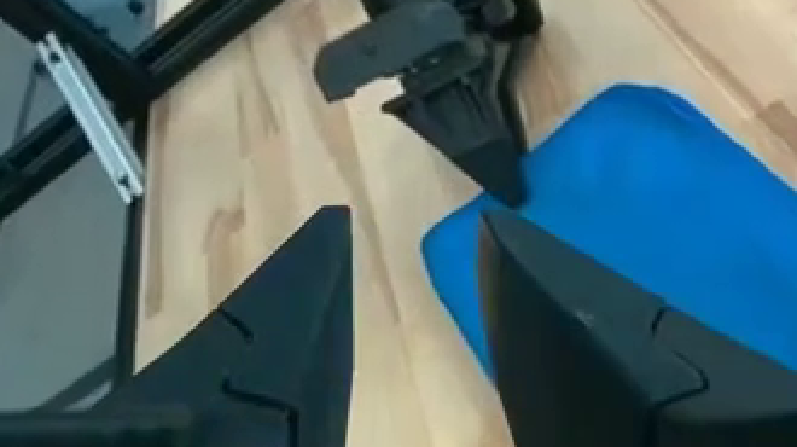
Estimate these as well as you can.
**Question:** Fingertips: closer than 500 millimetres to the blue towel at [648, 189]?
**Answer:** yes

